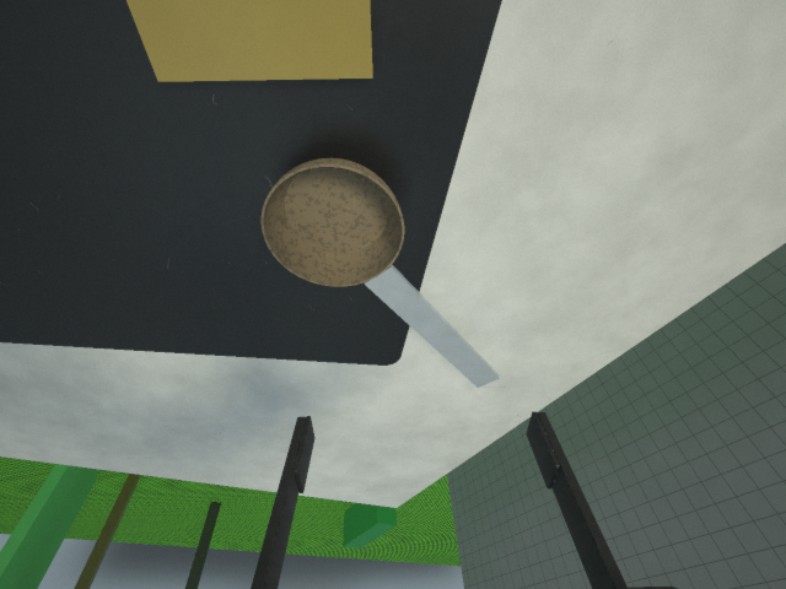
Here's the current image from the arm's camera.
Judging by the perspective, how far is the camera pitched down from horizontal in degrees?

48 degrees.

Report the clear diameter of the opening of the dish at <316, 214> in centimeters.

7.9 cm.

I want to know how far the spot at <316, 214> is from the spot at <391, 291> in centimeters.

8.1 cm.

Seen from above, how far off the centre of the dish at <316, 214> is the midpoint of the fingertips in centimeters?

4.5 cm.

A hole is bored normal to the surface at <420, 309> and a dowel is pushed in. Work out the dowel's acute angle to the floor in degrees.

89 degrees.

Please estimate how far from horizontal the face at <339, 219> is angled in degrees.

0 degrees.

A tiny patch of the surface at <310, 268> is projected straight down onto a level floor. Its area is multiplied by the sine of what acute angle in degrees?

13 degrees.

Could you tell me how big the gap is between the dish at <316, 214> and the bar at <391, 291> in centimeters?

1.9 cm.

